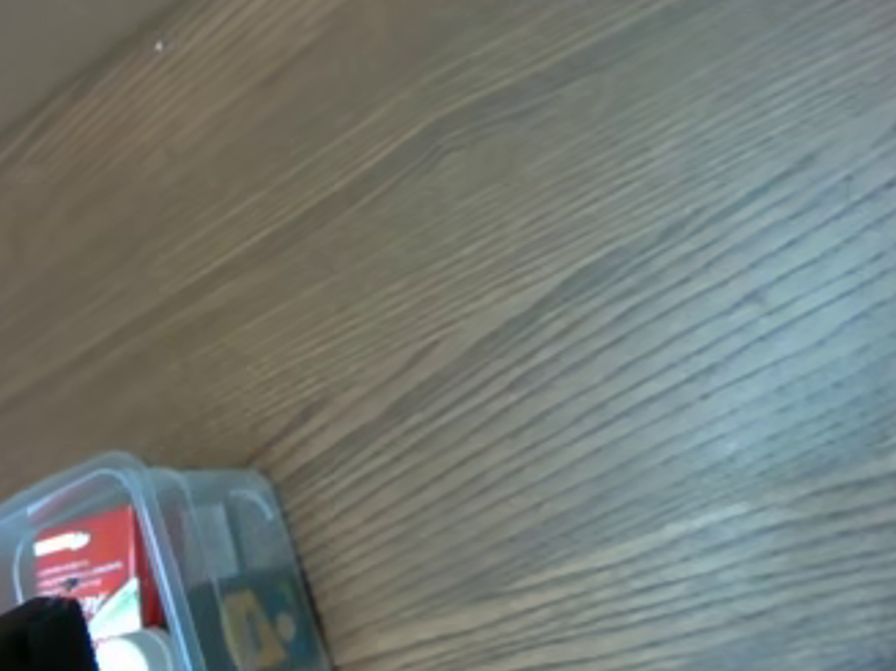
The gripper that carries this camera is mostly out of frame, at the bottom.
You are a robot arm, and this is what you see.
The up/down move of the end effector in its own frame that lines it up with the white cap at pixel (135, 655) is 228mm down.
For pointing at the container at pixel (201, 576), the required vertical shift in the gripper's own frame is down.
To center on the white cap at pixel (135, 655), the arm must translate left.
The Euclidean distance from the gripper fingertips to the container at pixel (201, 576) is 335mm.
